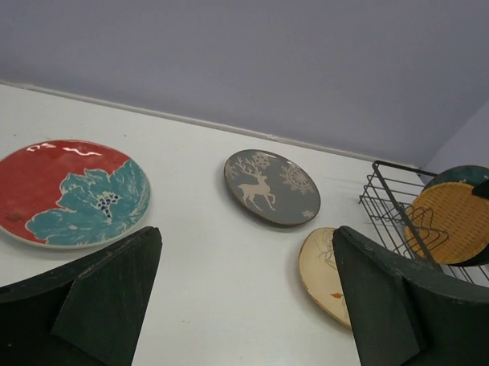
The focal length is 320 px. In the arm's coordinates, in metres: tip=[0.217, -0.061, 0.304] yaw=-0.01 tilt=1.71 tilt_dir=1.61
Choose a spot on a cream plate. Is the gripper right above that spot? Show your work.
Cream plate: pixel (321, 273)
Going straight down, the gripper lands: below the image
Offset right in the image ≈ 0.228 m
Offset up in the image ≈ 0.206 m
Image right, in the arm's axes = (cos(yaw), sin(yaw)) = (cos(-0.01), sin(-0.01)) = (1.000, -0.010)
Image up, in the arm's axes = (-sin(yaw), cos(yaw)) = (0.010, 1.000)
Move = offset right × image right + offset up × image up = 0.228 × (1.000, -0.010) + 0.206 × (0.010, 1.000) = (0.230, 0.204) m
Target = tip + move = (0.217, -0.061) + (0.230, 0.204) = (0.447, 0.143) m
Length of the move = √(0.230² + 0.204²) = 0.307 m
Lined up (within 0.02 m)? 0.307 ≥ 0.02, so no
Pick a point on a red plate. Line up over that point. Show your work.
Red plate: pixel (72, 193)
Going straight down, the gripper lands: below the image
Offset right in the image ≈ -0.184 m
Offset up in the image ≈ 0.248 m
Image right, in the arm's axes = (cos(yaw), sin(yaw)) = (cos(-0.01), sin(-0.01)) = (1.000, -0.010)
Image up, in the arm's axes = (-sin(yaw), cos(yaw)) = (0.010, 1.000)
Move = offset right × image right + offset up × image up = -0.184 × (1.000, -0.010) + 0.248 × (0.010, 1.000) = (-0.182, 0.250) m
Target = tip + move = (0.217, -0.061) + (-0.182, 0.250) = (0.035, 0.189) m
Length of the move = √((-0.182)² + 0.250²) = 0.309 m
Lined up before moving (within 0.02 m)? 0.309 ≥ 0.02, so no
